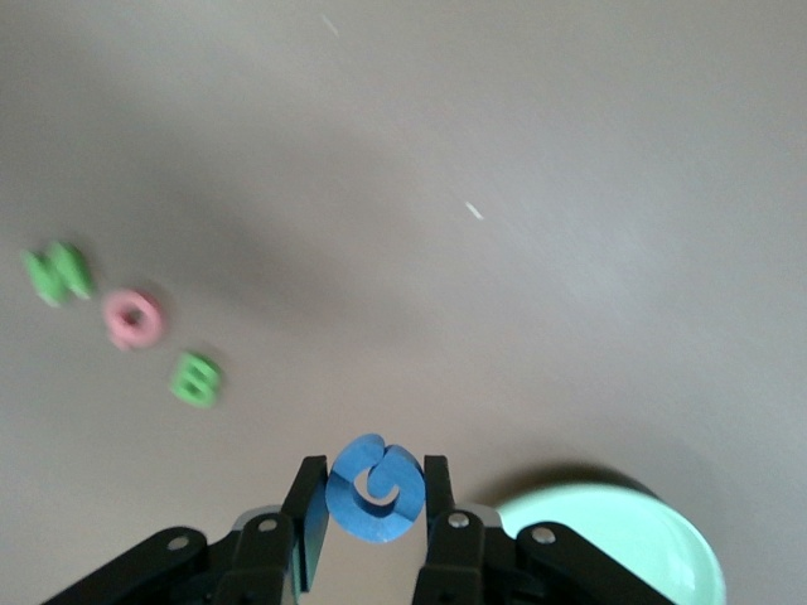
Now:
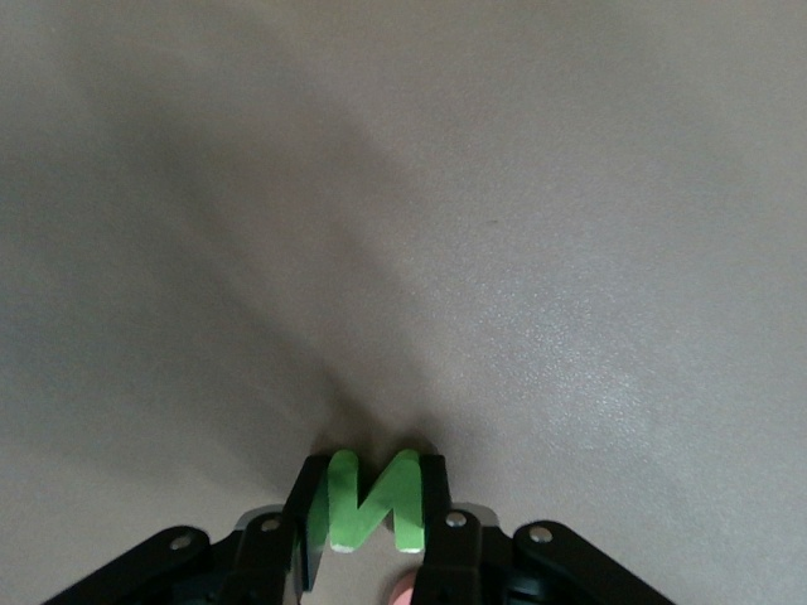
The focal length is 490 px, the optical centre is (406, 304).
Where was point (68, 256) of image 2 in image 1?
out of view
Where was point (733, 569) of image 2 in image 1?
[286, 257]
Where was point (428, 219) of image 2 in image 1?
[56, 108]
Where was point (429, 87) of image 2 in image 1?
[26, 35]
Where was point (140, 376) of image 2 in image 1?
out of view
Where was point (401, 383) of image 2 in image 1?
[78, 198]
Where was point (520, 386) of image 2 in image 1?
[136, 185]
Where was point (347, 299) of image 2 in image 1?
[35, 161]
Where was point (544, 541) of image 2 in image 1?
on the gripper
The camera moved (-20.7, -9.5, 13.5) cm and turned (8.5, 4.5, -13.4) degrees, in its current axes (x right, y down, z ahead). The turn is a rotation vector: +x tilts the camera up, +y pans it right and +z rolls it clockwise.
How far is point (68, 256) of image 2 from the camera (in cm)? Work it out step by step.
Same point in image 1: out of view, so can't triangulate
Depth by eye ≈ 14.8 cm
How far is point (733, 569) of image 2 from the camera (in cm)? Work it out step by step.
Same point in image 1: (286, 257)
Lens distortion: small
Without the rotation = (286, 257) rotated by (-8.5, -4.5, 13.4) degrees = (252, 298)
Shift in x = 252 − 733 = -481 px
Pixels from centre = 252 − 406 = -154 px
Depth = (focal length × move right − pixels from centre × move ahead) ÷ shift = (490 × (-20.7) − (-154) × 13.5) ÷ (-481) = (-10143 − (-2079)) ÷ (-481) = -8064 ÷ (-481) = 16.8 cm
